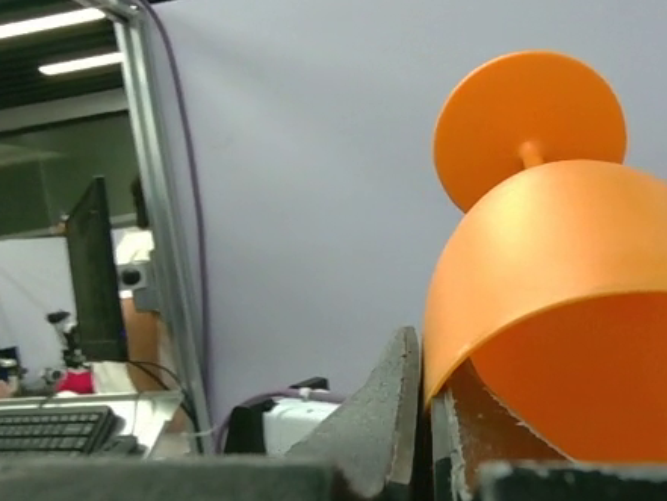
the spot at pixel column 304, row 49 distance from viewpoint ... 85.2 cm
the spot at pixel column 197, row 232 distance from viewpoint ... 90.2 cm
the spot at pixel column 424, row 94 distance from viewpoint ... 81.8 cm
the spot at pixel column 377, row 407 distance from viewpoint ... 9.5 cm
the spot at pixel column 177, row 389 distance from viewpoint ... 90.6 cm
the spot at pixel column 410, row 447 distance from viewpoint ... 8.3 cm
